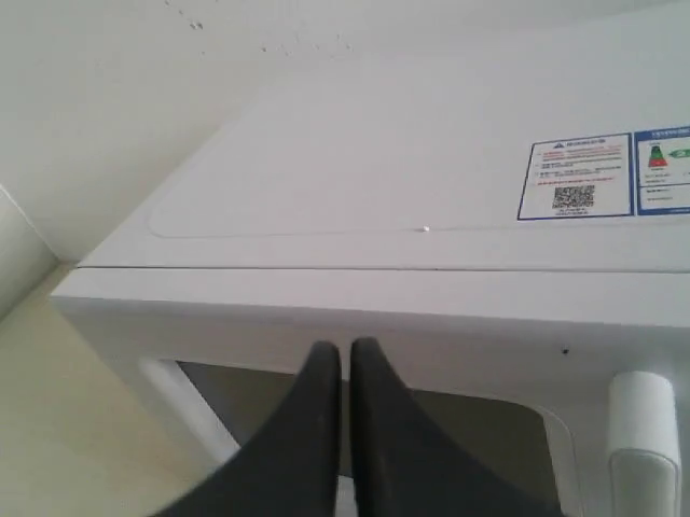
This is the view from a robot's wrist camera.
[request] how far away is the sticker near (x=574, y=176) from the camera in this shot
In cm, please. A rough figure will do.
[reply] 25
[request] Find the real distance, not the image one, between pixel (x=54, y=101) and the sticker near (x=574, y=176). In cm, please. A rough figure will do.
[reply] 68
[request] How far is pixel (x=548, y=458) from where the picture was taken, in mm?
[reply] 252
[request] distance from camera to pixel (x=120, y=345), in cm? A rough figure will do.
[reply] 33
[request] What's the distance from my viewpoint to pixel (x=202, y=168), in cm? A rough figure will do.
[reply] 42
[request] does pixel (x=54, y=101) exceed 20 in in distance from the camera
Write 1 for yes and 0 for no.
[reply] 1
